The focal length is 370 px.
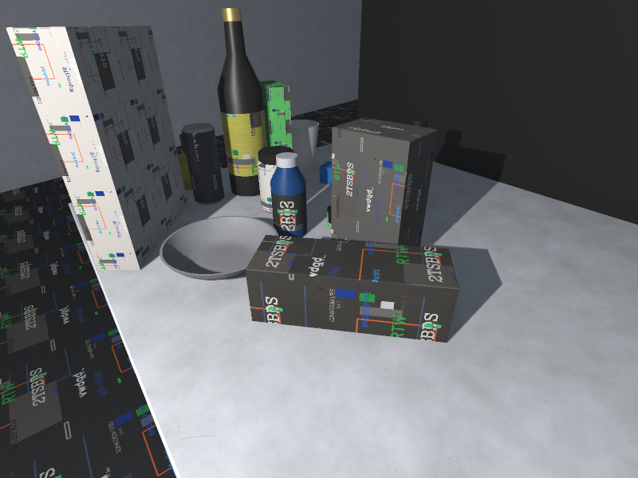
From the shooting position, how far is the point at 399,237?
43.0 centimetres

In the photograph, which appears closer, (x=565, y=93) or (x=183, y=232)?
(x=183, y=232)

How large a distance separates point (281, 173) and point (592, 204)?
536 millimetres

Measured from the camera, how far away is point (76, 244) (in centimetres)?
185.0

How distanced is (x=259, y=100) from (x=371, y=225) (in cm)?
32.6

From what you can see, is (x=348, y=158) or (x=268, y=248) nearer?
(x=268, y=248)

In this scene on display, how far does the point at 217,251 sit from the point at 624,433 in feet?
1.529

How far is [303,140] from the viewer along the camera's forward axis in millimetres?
757

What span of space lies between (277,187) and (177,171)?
206 mm

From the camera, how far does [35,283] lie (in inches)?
61.85

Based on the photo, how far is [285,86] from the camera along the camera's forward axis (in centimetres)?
64.0

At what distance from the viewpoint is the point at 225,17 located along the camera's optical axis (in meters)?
0.569

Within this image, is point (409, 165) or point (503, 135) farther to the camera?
point (503, 135)

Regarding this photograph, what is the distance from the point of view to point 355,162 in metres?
0.428

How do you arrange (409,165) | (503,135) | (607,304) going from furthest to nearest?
1. (503,135)
2. (607,304)
3. (409,165)

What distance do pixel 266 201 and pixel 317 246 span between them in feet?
0.784

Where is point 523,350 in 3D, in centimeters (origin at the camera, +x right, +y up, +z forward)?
(20.1, -11.0, 36.3)

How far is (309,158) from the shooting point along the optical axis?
2.579 ft

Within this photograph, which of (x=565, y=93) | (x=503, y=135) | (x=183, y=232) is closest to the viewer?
(x=183, y=232)

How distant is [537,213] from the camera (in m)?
0.622

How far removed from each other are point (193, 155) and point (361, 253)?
1.219 ft

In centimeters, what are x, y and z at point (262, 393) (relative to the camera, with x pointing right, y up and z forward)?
(-4.9, -13.5, 32.3)

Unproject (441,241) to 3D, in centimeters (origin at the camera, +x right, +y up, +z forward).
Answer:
(18.1, -0.4, 54.3)
